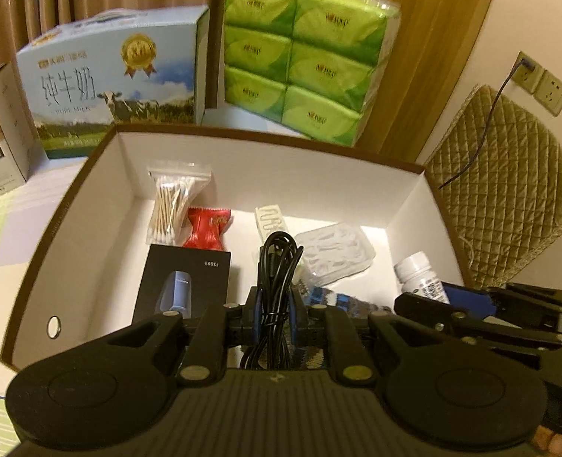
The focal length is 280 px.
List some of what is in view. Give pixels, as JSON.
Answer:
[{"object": "coiled black cable", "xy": [279, 272]}]

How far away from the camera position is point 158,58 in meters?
0.26

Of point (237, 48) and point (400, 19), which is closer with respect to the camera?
point (400, 19)

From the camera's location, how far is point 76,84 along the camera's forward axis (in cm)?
25.5

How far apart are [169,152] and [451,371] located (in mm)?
288

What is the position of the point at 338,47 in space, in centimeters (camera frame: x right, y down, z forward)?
(8.0, -24.9, 31.7)

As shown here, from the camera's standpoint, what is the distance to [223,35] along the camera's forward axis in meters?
0.39

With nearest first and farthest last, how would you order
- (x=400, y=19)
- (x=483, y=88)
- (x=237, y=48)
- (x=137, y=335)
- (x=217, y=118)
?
(x=137, y=335), (x=400, y=19), (x=237, y=48), (x=217, y=118), (x=483, y=88)

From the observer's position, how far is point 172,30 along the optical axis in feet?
0.78

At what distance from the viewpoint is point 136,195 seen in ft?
1.03

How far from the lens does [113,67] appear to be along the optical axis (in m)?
0.26

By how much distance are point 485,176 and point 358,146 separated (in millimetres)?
356

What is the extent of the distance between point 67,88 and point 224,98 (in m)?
0.30

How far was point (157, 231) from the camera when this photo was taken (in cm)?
27.7

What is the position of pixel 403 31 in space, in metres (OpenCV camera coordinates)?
(0.265, -0.423, 0.443)

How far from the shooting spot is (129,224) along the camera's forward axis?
0.976 feet

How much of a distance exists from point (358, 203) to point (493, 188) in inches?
19.55

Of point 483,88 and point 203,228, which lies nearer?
point 203,228
